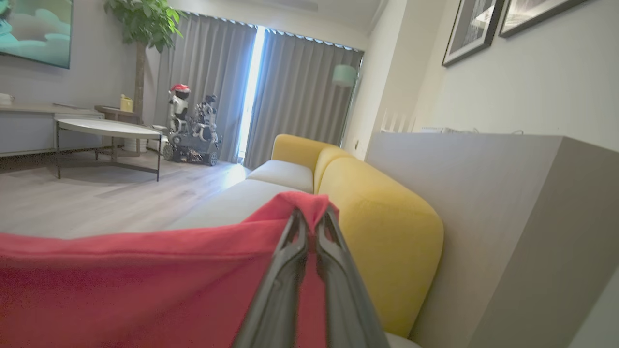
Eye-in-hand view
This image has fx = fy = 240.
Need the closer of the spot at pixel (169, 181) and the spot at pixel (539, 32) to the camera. spot at pixel (539, 32)
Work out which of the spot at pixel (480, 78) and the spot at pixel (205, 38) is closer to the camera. spot at pixel (480, 78)
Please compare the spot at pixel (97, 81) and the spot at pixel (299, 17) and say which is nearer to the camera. spot at pixel (97, 81)
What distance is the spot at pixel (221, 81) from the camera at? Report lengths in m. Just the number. 3.60
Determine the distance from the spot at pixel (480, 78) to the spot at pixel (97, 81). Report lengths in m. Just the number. 3.50
